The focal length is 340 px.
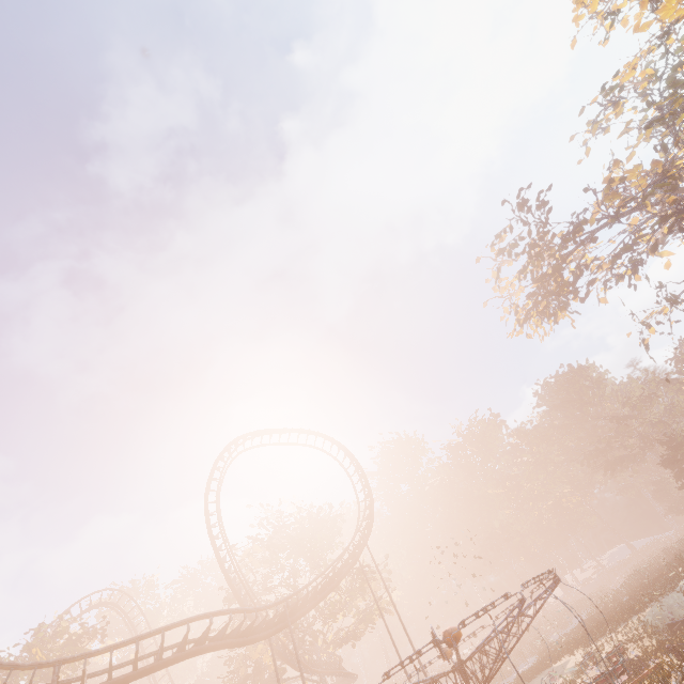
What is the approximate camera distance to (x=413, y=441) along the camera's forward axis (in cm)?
7969

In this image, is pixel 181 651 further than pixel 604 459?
No

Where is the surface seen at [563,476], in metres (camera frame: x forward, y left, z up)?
(66.06, -42.84, -25.91)

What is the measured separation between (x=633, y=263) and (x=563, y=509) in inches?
2645

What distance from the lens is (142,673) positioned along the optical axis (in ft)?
46.5

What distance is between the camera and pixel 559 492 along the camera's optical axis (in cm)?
6644

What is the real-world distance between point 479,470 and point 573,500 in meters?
23.6

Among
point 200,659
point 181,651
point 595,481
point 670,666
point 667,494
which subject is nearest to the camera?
point 670,666

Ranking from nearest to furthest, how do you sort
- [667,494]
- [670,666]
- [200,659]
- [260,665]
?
[670,666] < [260,665] < [667,494] < [200,659]

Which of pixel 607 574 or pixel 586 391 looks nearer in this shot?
pixel 586 391

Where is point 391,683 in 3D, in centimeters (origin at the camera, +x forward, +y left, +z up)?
(5088, -739, -5080)

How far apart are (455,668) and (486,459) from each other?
64.8 meters

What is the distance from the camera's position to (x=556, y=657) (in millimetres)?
24234

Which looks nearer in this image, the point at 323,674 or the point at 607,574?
the point at 323,674

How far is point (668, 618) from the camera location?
1819cm

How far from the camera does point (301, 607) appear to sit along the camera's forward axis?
69.3ft

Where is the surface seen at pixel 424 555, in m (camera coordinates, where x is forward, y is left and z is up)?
(67.69, -16.39, -42.20)

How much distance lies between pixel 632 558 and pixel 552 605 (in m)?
18.7

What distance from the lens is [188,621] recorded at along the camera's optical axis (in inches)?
607

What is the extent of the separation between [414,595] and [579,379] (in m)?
49.6

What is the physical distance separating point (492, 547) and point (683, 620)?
45.5m

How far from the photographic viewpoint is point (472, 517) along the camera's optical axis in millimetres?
63250

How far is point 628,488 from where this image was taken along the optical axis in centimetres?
6794
